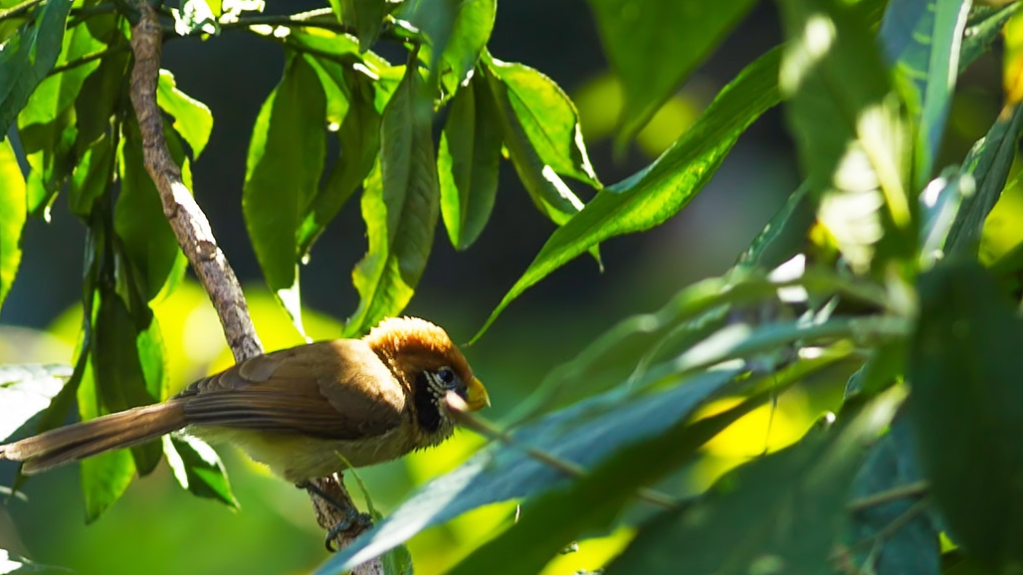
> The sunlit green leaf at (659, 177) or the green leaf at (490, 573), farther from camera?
The farther one is the sunlit green leaf.
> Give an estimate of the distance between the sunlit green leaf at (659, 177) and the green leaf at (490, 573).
Just about 19.7 cm.
